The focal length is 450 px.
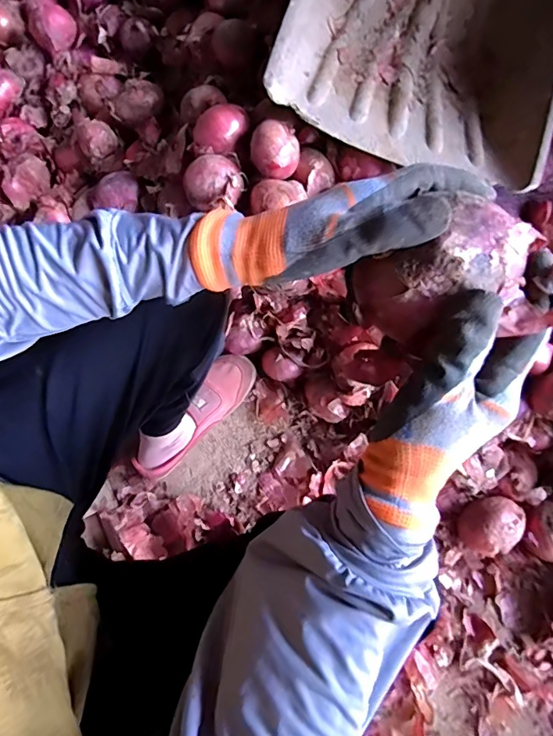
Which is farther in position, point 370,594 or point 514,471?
point 514,471

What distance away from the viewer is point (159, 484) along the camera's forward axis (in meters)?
0.743

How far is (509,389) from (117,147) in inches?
29.27

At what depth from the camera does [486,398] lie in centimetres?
26.1

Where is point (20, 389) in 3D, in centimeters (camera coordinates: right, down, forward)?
(-21.9, 1.7, 37.3)

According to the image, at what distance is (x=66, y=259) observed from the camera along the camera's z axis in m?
0.280

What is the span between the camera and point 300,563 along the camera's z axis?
286 millimetres

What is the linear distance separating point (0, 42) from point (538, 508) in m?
1.290

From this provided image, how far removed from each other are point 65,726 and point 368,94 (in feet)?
2.490

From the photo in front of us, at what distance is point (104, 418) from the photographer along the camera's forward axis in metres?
0.393

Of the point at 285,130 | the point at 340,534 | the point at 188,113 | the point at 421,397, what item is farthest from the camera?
the point at 188,113

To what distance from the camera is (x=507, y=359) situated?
264mm

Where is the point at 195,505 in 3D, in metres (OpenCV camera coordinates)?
(-0.130, 0.211, 0.724)

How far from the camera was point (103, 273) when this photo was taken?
0.286 m

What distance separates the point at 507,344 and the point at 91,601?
36.1 cm

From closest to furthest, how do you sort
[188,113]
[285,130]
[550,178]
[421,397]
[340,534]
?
[421,397], [340,534], [285,130], [188,113], [550,178]

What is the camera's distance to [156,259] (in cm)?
28.2

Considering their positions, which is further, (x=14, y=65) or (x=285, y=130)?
(x=14, y=65)

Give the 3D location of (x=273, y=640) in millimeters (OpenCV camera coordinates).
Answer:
(-4, 154, 274)

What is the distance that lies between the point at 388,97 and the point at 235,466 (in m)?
0.612

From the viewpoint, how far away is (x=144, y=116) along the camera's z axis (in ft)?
2.374

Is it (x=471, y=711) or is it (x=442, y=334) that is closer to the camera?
(x=442, y=334)

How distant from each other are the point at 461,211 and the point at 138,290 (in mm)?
204
